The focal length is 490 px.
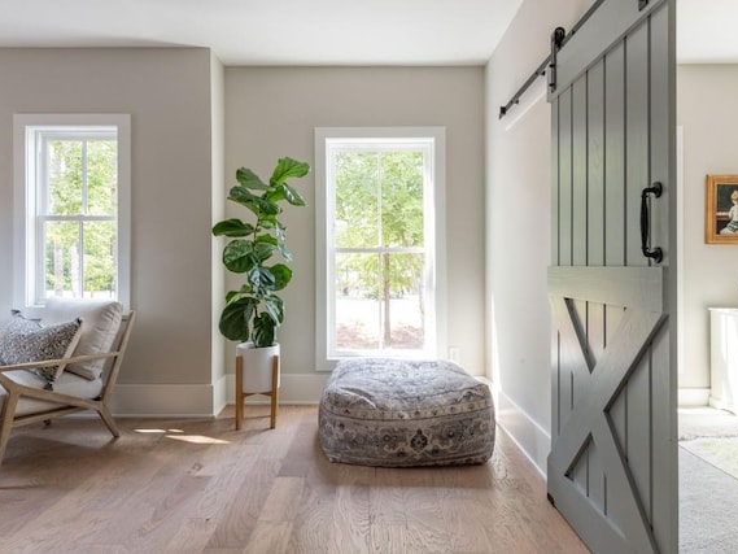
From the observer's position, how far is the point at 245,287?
3.41m

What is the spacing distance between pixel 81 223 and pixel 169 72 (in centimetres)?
133

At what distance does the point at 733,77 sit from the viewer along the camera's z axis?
12.4ft

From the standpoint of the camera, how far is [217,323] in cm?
377

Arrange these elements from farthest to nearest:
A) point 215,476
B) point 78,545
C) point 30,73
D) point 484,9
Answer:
point 30,73 → point 484,9 → point 215,476 → point 78,545

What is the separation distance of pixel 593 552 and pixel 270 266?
2.80 meters

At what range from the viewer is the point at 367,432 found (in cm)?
266

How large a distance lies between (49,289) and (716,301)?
16.8ft

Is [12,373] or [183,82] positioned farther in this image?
[183,82]

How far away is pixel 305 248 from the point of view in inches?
157

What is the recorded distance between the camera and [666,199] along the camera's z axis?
1438 mm

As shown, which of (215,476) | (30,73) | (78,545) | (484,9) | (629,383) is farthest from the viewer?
(30,73)

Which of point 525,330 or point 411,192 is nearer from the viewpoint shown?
point 525,330

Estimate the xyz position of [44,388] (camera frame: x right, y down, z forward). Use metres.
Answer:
(-1.83, 0.63, 2.80)

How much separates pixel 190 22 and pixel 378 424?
9.34ft

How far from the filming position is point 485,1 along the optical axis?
119 inches

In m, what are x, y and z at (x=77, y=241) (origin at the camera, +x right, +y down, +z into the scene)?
(-2.23, -0.27, 3.78)

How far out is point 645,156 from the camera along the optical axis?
154 cm

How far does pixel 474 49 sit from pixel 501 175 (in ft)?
3.38

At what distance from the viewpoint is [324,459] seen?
2.79 metres

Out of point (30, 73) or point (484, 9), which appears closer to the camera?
point (484, 9)

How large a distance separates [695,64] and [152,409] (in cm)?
487

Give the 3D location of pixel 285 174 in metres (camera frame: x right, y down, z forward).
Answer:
(-0.58, -0.71, 3.44)
